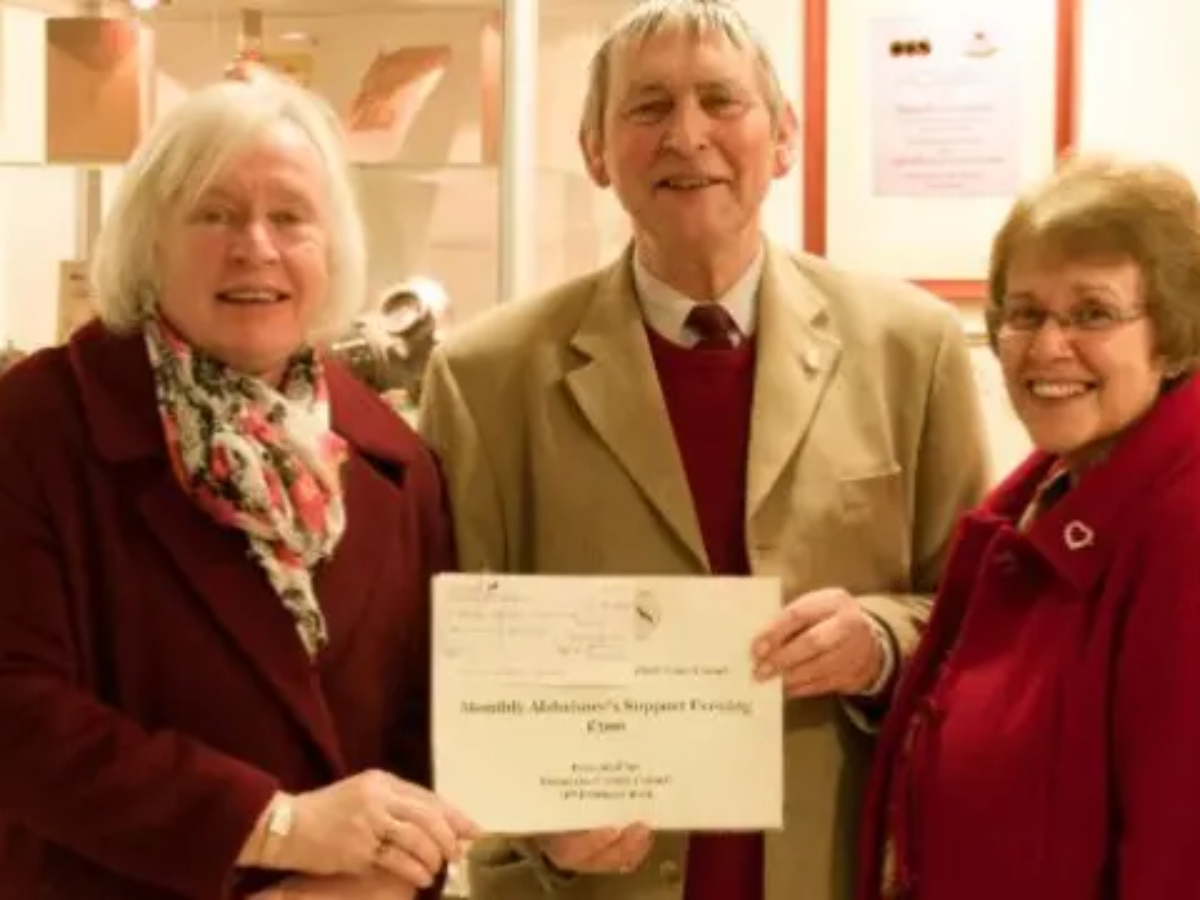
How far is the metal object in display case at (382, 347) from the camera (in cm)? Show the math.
Endpoints: (423, 276), (382, 393)
Actual size ≈ 19.7 cm
Size in the image = √((423 - 382)² + (393 - 276)²) = 124 px
Focal length ≈ 1680 px
Depth = focal length · actual size / size in the image = 1680 · 19.7 / 124 = 266.9 cm
